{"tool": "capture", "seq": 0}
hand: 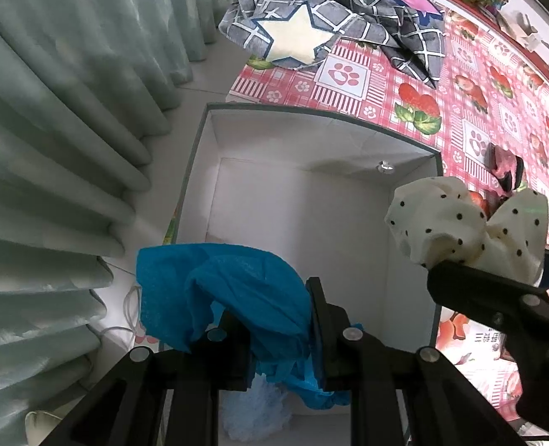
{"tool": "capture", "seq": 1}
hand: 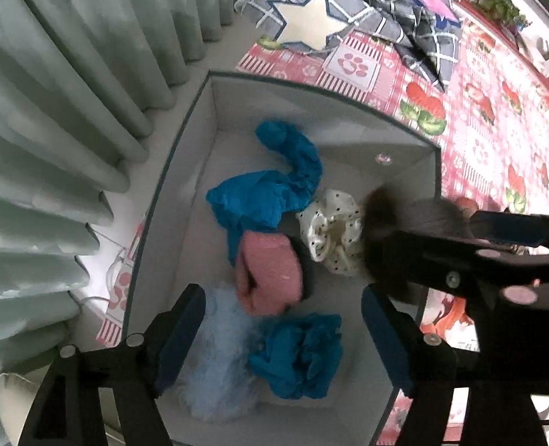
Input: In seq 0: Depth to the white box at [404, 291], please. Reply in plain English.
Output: Seen from the camera, the white box at [404, 291] lies at a depth of 22.0 cm.
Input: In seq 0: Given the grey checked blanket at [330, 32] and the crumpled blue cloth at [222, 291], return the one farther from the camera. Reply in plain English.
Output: Comparing the grey checked blanket at [330, 32] with the crumpled blue cloth at [222, 291], the object at greater depth is the grey checked blanket.
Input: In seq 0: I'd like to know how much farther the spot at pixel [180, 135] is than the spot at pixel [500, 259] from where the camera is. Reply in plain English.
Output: From the camera, the spot at pixel [180, 135] is more distant than the spot at pixel [500, 259] by 80.0 cm.
